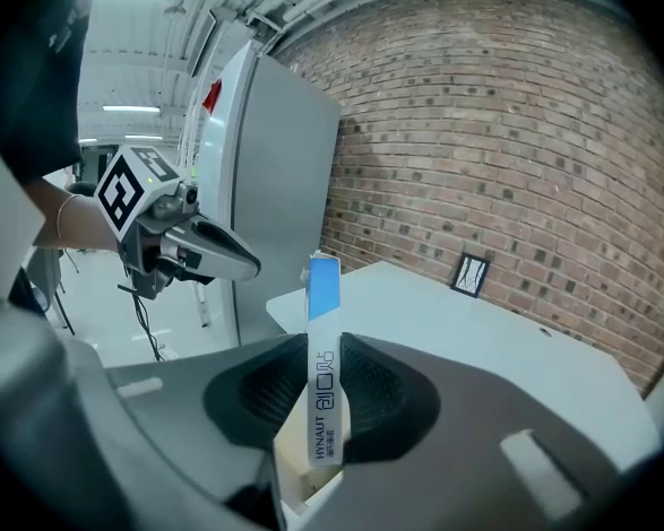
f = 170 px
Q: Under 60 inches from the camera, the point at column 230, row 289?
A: Yes
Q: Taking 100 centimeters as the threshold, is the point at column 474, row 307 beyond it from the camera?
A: No
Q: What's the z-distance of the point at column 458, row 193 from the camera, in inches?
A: Looks like 21.6 inches.
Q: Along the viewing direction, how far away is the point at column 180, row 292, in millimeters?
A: 1274 millimeters from the camera.
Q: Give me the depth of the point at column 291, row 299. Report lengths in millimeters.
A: Looks like 411 millimeters.
